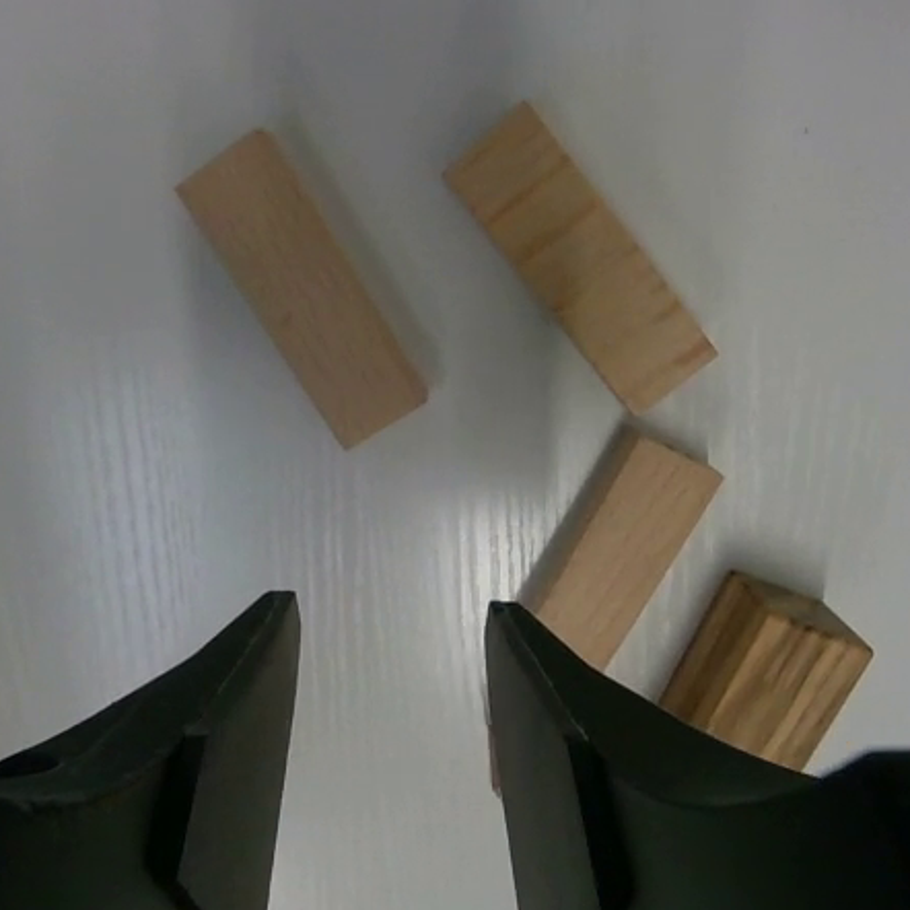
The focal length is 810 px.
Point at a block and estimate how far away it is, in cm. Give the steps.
Pixel: (519, 184)
Opposite edges: (484, 138), (676, 384)
Apparent span = √((676 - 484)² + (384 - 138)²) = 312 px
Physical span ≈ 7.3 cm
Distance from the camera = focal length × physical span / apparent span = 810 × 7.3 / 312 = 19.0 cm
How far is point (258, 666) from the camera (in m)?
0.107
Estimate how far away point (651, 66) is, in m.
0.185
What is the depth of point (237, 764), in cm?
9.5
